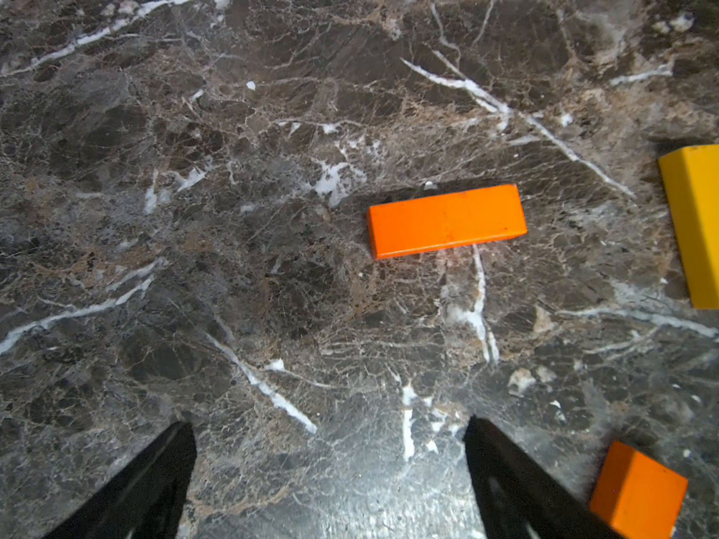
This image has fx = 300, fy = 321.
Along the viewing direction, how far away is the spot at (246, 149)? 19.0 centimeters
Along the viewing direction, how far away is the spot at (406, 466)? 17.9 centimeters
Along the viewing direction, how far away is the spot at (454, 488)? 18.1 centimeters
